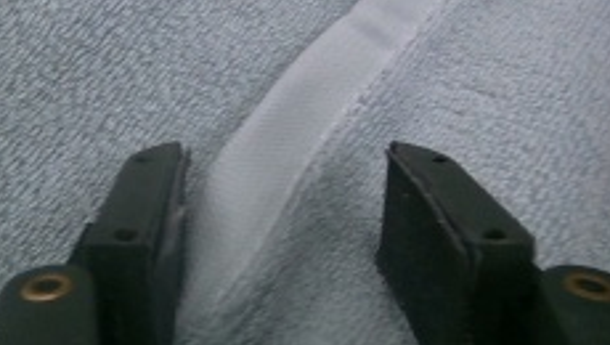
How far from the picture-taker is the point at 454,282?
0.258ft

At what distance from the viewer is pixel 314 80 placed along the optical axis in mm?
145

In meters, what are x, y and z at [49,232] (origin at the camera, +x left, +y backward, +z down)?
(0.046, -0.099, 0.011)

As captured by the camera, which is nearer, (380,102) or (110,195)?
(110,195)

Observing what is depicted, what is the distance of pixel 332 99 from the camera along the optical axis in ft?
0.456

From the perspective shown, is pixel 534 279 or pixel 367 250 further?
pixel 367 250

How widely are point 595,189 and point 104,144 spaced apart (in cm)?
12.0

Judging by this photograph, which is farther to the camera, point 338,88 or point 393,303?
point 338,88

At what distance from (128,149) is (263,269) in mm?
40

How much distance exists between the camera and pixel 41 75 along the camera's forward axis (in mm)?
122

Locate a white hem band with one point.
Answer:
[332, 86]

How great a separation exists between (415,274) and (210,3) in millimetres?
100

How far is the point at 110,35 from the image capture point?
0.447 feet

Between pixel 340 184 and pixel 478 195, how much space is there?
42 mm

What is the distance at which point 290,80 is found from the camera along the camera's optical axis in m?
0.144

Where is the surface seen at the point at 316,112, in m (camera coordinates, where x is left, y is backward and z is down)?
(-0.002, -0.134, -0.014)

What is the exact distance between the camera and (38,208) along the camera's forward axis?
102 mm

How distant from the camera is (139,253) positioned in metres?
0.071
